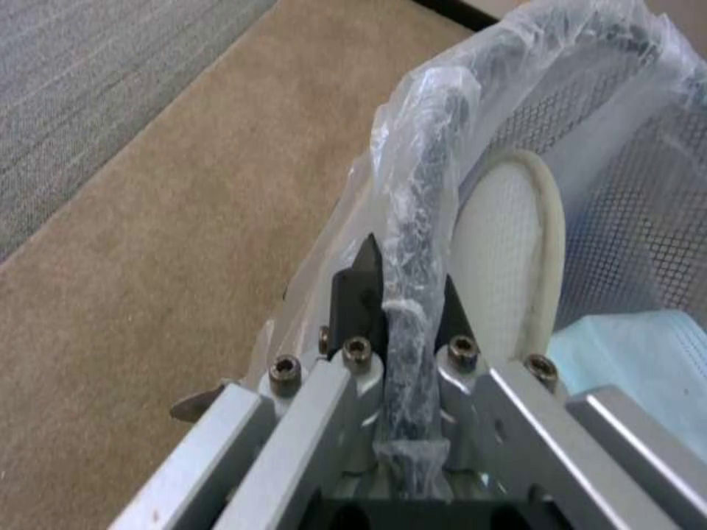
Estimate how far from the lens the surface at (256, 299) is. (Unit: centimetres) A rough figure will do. 47 centimetres
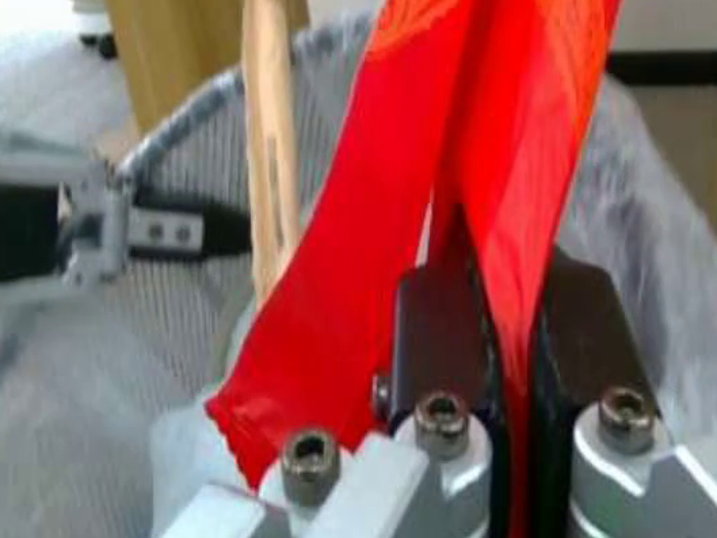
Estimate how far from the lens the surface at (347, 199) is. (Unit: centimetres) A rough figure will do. 13 centimetres
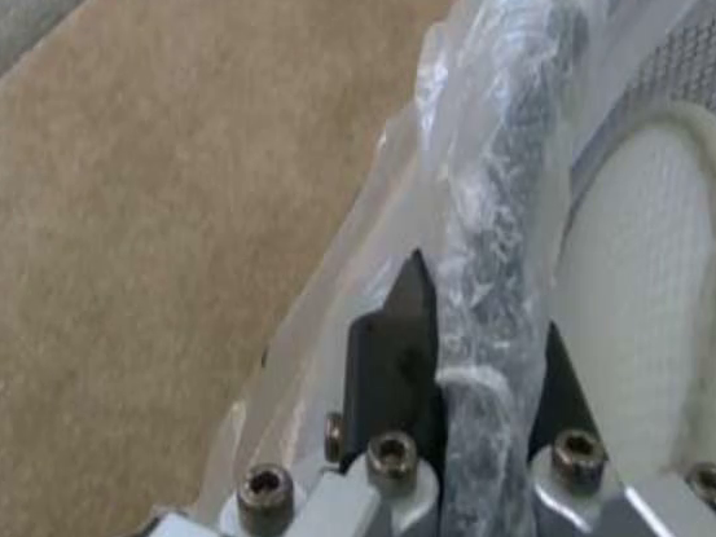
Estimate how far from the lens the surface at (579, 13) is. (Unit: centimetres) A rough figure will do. 12 centimetres
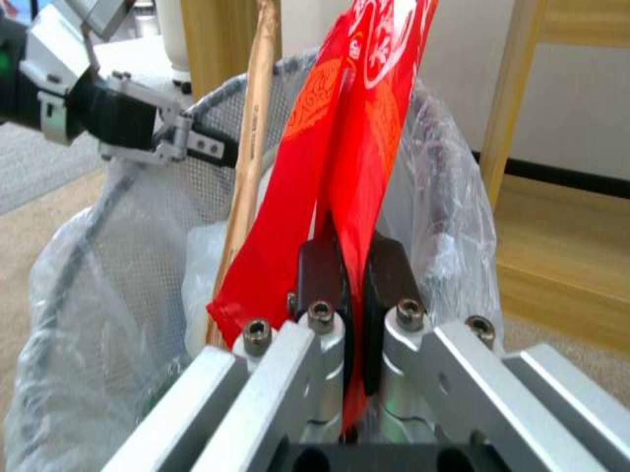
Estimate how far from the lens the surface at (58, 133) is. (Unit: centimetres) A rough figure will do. 20 centimetres
